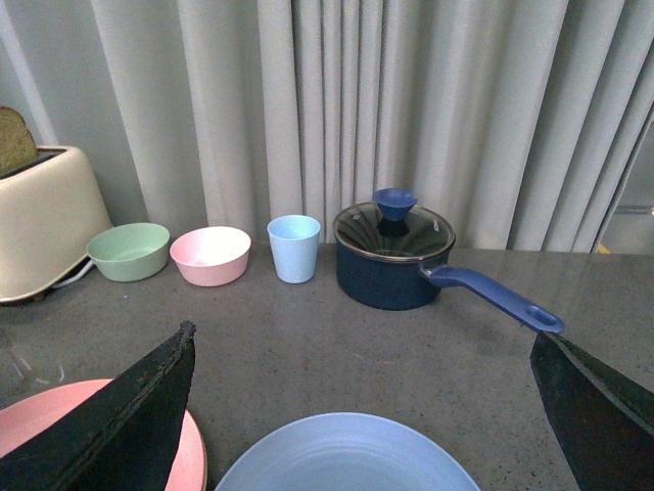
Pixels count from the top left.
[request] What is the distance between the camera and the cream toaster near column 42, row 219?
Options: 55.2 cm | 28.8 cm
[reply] 55.2 cm
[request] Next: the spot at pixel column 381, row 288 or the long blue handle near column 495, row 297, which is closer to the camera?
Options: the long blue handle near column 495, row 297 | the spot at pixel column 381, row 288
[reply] the long blue handle near column 495, row 297
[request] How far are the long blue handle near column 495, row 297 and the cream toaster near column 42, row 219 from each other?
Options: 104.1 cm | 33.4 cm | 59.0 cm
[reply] 59.0 cm
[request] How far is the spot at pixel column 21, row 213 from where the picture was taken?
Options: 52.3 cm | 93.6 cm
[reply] 52.3 cm
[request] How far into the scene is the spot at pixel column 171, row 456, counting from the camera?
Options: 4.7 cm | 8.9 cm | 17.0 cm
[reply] 8.9 cm
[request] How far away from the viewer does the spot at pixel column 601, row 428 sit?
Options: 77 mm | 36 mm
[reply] 77 mm
